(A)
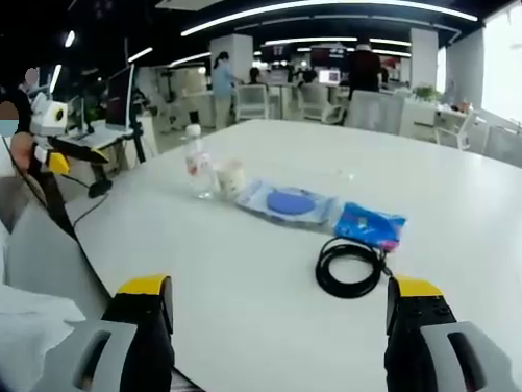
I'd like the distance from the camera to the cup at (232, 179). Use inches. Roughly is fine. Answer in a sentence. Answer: Measured from the camera, the cup at (232, 179) is 19 inches away.
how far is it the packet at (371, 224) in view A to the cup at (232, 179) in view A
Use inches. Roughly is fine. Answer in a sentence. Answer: The 3D distance between the packet at (371, 224) in view A and the cup at (232, 179) in view A comes to 12 inches.
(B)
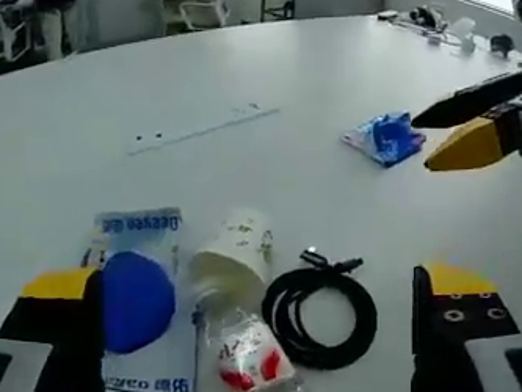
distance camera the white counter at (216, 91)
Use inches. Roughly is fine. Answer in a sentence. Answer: The white counter at (216, 91) lies at roughly 26 inches from the camera.
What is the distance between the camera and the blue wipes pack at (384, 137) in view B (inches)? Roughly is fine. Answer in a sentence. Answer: The blue wipes pack at (384, 137) in view B lies at roughly 21 inches from the camera.
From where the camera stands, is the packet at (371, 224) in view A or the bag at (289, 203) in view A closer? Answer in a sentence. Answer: Of the packet at (371, 224) in view A and the bag at (289, 203) in view A, nearest the camera position is the packet.
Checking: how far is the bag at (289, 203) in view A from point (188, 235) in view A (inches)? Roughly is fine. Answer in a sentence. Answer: The bag at (289, 203) in view A and point (188, 235) in view A are 9 inches apart.
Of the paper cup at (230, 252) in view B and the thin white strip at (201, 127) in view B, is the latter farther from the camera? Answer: Yep
